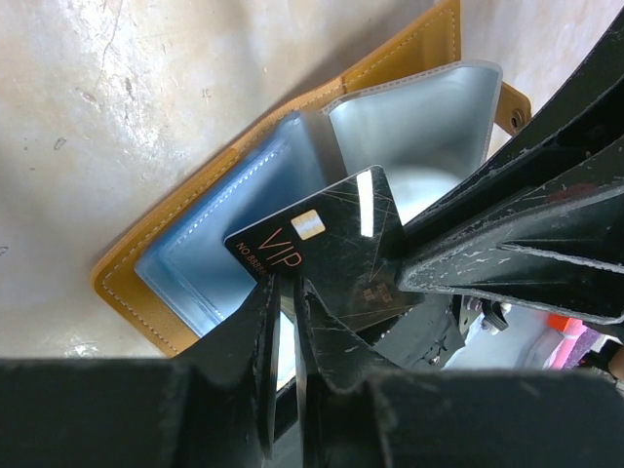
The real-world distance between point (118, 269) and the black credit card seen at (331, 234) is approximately 6.8 cm.
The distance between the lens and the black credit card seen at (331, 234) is 14.3 cm.
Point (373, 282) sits 15.8 cm from the camera.
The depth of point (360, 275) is 15.5 cm.
